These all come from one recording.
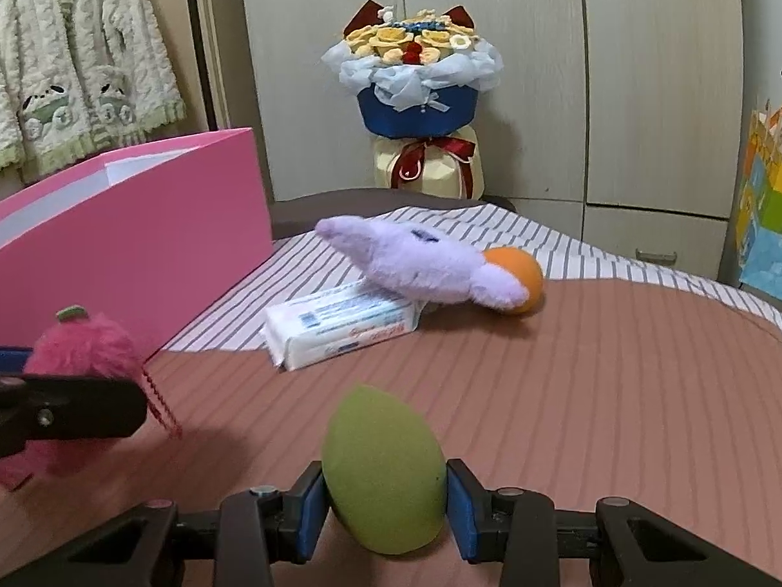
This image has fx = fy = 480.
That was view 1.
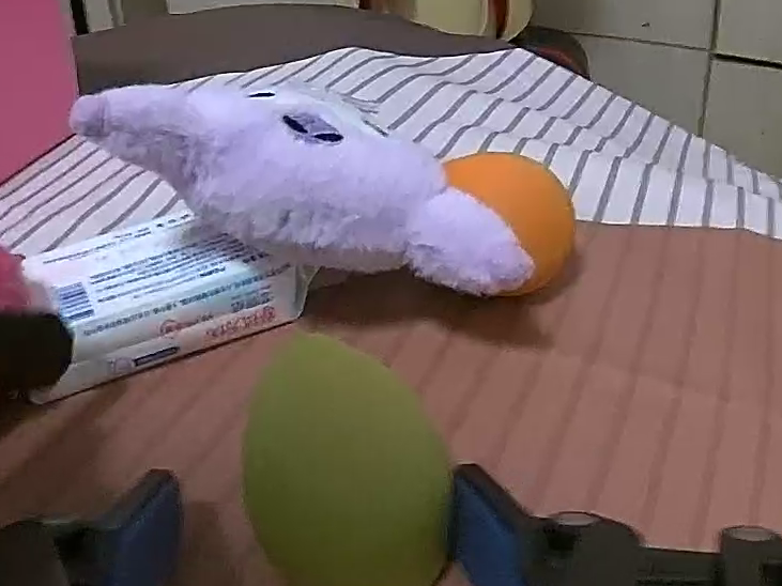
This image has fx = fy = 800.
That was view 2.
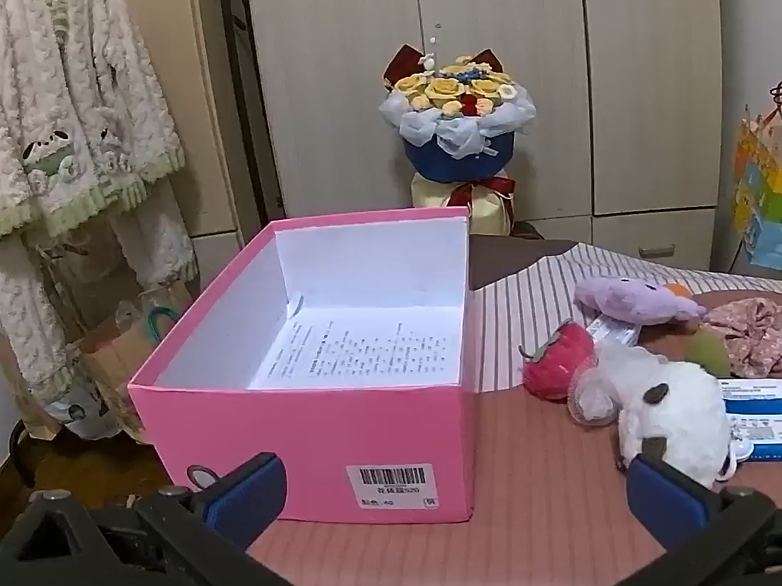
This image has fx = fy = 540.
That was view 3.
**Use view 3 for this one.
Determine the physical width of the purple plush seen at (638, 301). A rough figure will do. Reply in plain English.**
To fit around the purple plush seen at (638, 301), the fingers should spread 41 mm.

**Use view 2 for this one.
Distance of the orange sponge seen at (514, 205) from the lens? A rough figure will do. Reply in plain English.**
The orange sponge seen at (514, 205) lies at roughly 201 mm from the camera.

